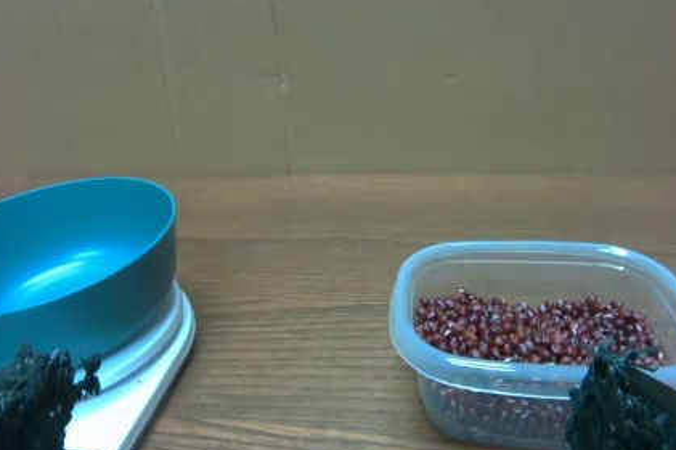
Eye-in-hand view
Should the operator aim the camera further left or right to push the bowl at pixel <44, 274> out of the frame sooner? right
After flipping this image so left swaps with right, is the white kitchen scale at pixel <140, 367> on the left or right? right
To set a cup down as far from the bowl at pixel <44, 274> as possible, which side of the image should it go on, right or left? right
